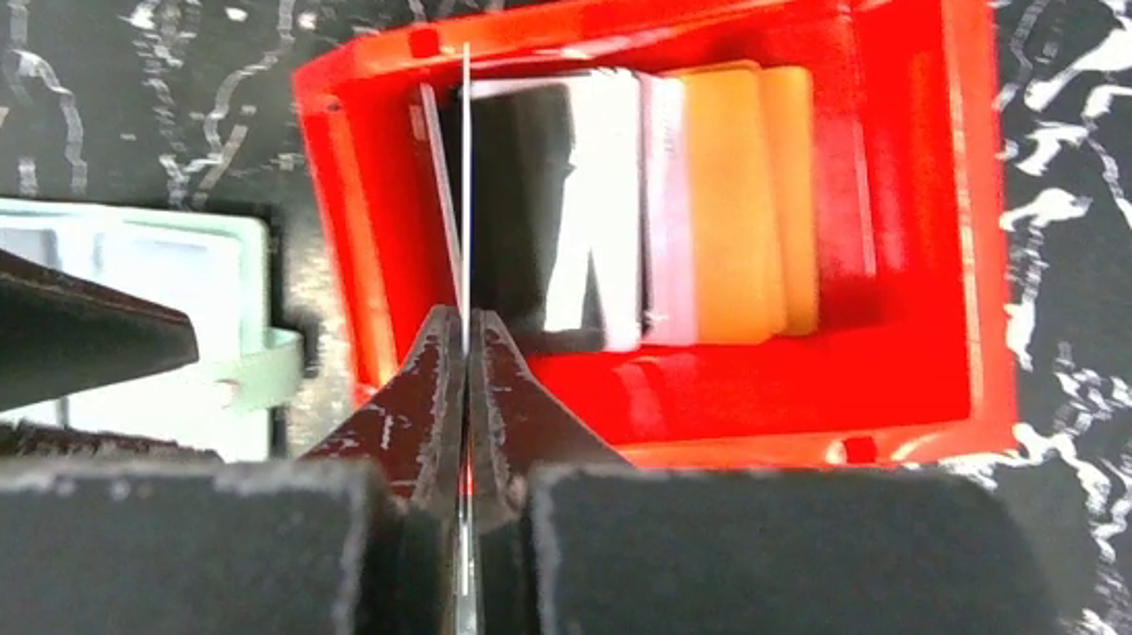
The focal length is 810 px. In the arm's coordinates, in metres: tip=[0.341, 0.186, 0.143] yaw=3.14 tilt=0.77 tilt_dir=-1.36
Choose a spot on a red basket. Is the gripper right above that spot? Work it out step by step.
Red basket: pixel (905, 373)
Where the gripper would land: (544, 248)
Error right in the picture ≈ 0.101 m
Error up in the picture ≈ -0.029 m
Picture right, in the arm's axes = (cos(yaw), sin(yaw)) = (cos(3.14), sin(3.14)) = (-1.000, 0.002)
Picture up, in the arm's axes = (-sin(yaw), cos(yaw)) = (-0.002, -1.000)
Move = error right * picture right + error up * picture up = 0.101 * (-1.000, 0.002) + (-0.029) * (-0.002, -1.000) = (-0.101, 0.029) m
Target = tip + move = (0.341, 0.186) + (-0.101, 0.029) = (0.240, 0.215) m
Distance to move = sqrt((-0.101)^2 + 0.029^2) = 0.105 m
Lined up (within 0.02 m)? 0.105 >= 0.02, so no
